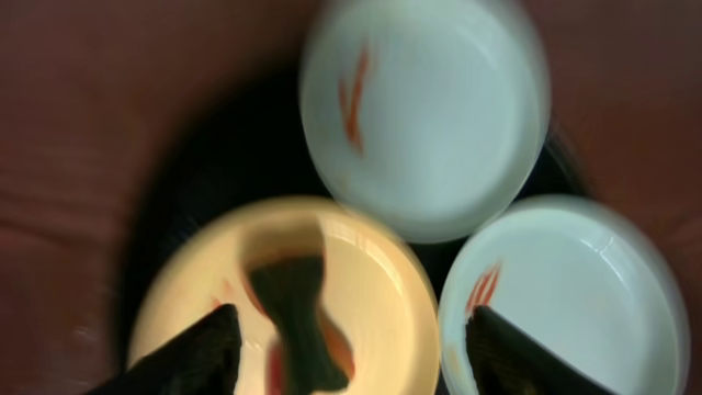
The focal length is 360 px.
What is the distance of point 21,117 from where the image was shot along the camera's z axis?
0.712 ft

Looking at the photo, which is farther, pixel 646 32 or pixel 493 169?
pixel 646 32

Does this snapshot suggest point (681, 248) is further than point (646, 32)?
No

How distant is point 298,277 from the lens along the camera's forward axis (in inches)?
8.31

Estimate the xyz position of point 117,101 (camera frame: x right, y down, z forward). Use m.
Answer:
(-0.156, -0.064, 0.233)

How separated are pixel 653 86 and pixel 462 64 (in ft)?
0.800

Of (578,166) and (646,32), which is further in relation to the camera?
(646,32)

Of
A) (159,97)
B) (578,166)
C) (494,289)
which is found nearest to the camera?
(159,97)

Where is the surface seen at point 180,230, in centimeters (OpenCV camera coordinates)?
(-11.2, 2.1, 22.9)

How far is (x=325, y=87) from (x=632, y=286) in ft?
0.933

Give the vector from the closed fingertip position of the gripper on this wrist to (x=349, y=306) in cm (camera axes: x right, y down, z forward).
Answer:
(-0.2, 4.2, 15.3)

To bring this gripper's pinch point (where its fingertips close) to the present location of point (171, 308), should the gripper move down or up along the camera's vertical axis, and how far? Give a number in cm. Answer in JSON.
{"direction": "down", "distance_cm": 3.3}

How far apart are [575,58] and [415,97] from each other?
193mm

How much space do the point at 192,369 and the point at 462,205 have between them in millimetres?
232

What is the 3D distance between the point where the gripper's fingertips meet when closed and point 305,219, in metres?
0.148

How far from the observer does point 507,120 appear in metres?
0.278

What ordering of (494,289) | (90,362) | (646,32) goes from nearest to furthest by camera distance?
(90,362), (494,289), (646,32)

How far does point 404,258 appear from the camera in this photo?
0.245 meters

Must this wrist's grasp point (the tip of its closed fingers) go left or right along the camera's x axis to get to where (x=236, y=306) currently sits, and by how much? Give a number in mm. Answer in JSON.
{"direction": "left", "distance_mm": 75}

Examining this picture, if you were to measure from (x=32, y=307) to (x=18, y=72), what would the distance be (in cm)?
14.4

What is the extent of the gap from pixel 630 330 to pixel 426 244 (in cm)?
17.9

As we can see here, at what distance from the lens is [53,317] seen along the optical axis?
0.681 feet

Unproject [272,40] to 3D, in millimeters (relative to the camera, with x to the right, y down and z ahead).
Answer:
(-61, -119, 266)

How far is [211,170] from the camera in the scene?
0.783 ft

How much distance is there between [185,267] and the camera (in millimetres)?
213

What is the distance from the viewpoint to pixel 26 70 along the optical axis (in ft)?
0.727

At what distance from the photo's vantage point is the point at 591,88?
0.342 m
